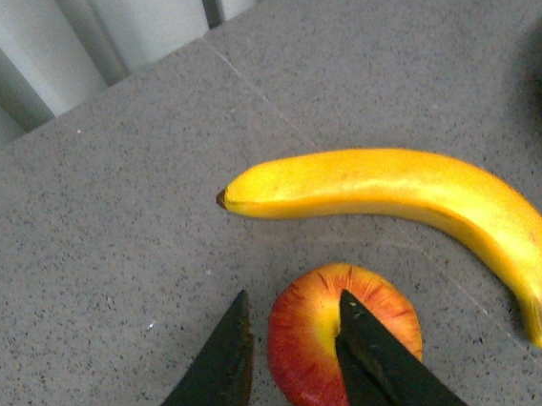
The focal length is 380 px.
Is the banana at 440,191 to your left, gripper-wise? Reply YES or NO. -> NO
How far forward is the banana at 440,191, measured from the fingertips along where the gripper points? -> around 0.099 m
